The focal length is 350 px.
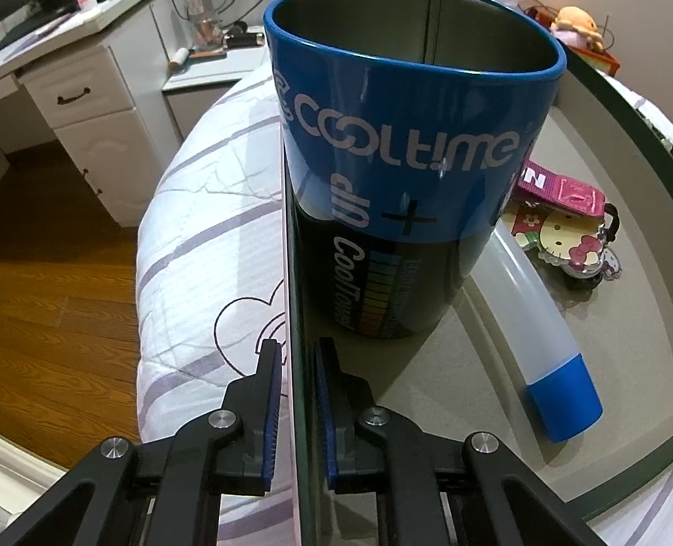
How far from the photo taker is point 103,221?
106.9 cm

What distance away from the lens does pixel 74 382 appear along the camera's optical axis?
2.528 ft

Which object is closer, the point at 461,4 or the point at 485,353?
the point at 461,4

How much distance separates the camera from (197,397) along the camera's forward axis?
0.421ft

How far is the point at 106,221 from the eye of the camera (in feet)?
3.51

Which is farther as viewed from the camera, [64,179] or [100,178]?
[64,179]

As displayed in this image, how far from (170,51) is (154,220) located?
0.94 m

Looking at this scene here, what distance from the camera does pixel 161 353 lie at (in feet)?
0.45

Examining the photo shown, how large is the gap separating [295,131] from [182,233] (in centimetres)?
12.3

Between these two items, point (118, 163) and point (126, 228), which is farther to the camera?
point (126, 228)

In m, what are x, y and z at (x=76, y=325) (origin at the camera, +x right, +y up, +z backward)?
(-0.790, -0.175, -0.861)

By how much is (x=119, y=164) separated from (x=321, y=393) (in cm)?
99.7

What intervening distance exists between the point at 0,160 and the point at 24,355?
137.7 centimetres

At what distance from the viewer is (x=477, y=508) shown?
5.7 centimetres

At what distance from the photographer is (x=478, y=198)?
72 mm

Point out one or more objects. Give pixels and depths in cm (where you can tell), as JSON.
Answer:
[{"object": "box", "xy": [296, 284]}, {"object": "blue cap", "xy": [565, 398], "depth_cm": 10.5}, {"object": "white desk", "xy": [33, 72], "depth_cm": 50.1}, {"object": "bed", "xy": [199, 238], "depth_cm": 16.8}]

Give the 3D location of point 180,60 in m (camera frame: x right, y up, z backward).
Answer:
(-0.431, 0.611, -0.802)

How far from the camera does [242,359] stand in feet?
0.45
